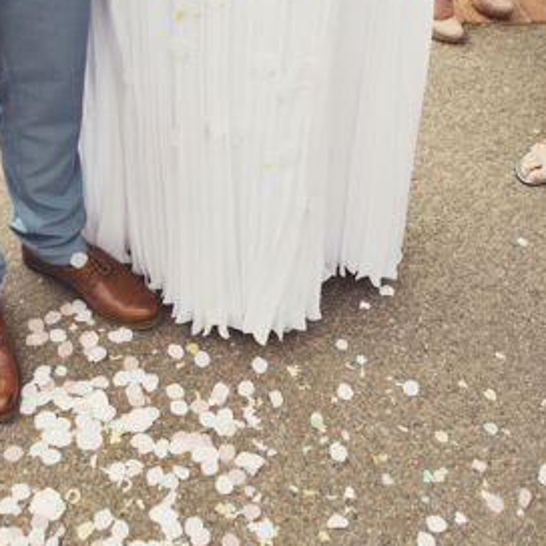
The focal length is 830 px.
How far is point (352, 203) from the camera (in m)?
1.277
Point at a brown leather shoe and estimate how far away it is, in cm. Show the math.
Location: (105, 288)
Opposite edges: (21, 247), (161, 316)
Size in the image = sqrt((161 - 21)**2 + (316 - 247)**2) = 156 px
True size ~ 25.1 cm
Distance = focal length * true size / size in the image = 830 * 25.1 / 156 = 133.5 cm
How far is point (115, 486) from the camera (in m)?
1.179
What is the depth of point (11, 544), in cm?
112.8
